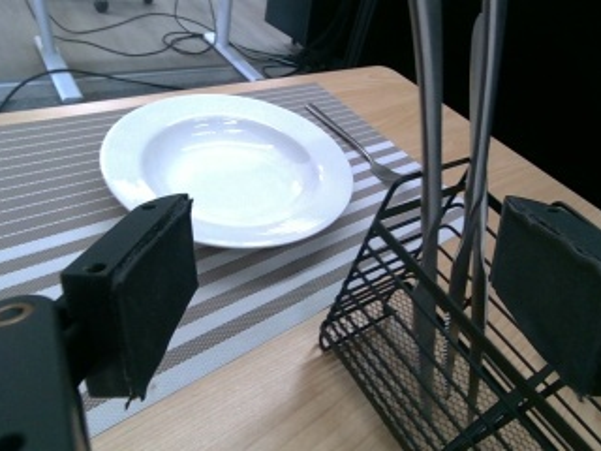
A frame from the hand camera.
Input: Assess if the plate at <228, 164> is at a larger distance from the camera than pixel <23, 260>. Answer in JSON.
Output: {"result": true}
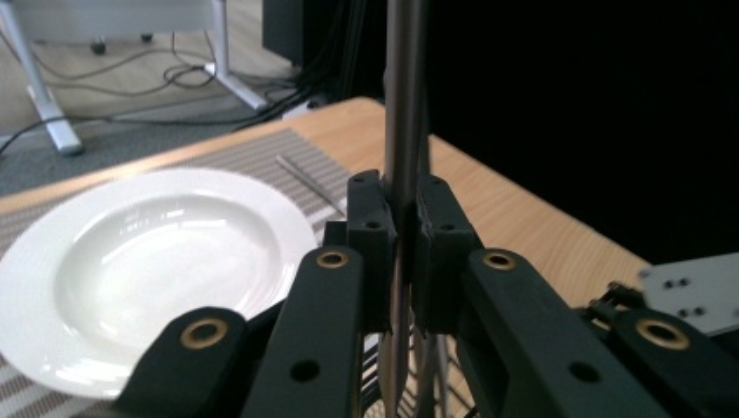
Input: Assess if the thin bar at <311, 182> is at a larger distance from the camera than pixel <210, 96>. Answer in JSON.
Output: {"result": false}
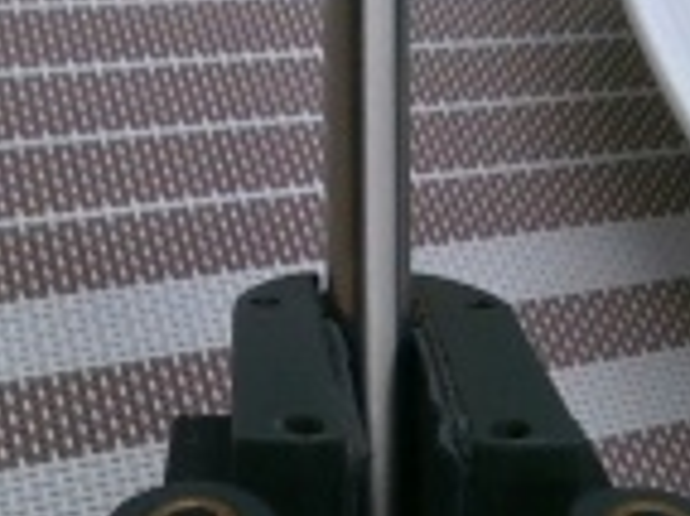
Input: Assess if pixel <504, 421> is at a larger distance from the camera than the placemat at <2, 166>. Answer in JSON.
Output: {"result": false}
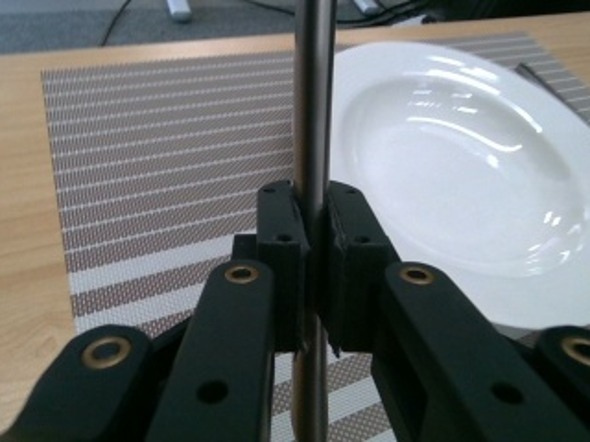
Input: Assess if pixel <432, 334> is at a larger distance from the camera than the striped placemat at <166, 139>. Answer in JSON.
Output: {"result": false}
